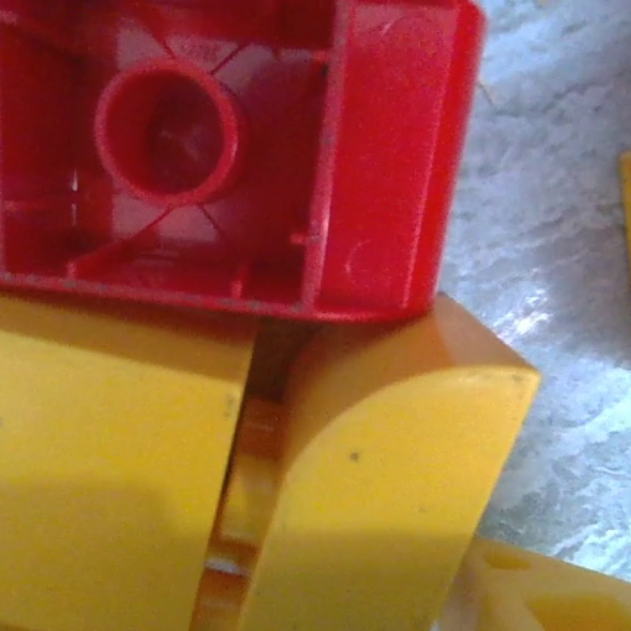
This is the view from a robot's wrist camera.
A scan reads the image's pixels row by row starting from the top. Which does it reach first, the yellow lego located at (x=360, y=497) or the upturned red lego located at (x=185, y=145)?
the upturned red lego
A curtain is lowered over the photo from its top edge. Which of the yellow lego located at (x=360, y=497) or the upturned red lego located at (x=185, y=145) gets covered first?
the upturned red lego
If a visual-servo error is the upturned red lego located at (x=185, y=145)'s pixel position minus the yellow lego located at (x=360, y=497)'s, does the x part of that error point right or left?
left
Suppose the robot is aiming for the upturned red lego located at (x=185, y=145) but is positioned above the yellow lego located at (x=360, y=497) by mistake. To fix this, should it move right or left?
left
